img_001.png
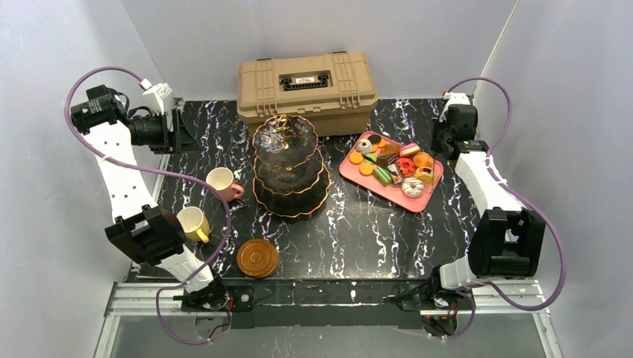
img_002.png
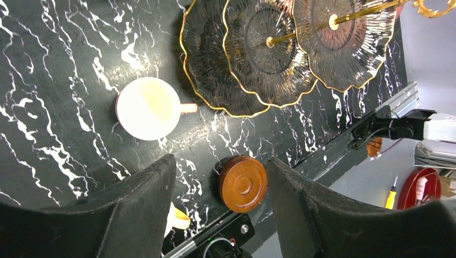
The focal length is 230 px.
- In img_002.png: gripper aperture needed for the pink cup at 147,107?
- 8.3 centimetres
